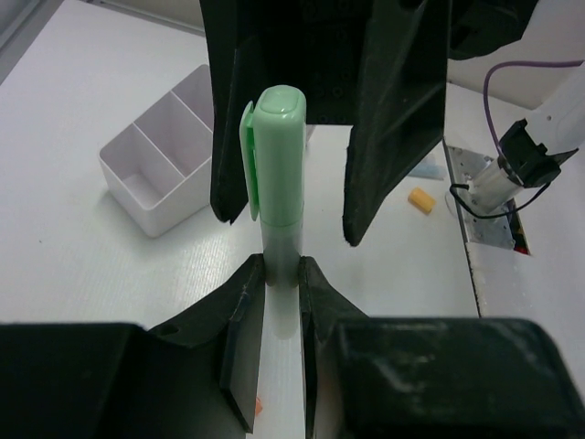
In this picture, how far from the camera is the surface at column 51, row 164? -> approximately 43.1 centimetres
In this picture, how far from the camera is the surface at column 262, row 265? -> approximately 13.4 centimetres
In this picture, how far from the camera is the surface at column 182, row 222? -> approximately 44.4 centimetres
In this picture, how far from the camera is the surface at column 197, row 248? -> approximately 43.3 centimetres
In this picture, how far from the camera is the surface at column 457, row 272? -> approximately 53.0 centimetres
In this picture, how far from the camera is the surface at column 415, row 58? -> approximately 13.4 centimetres
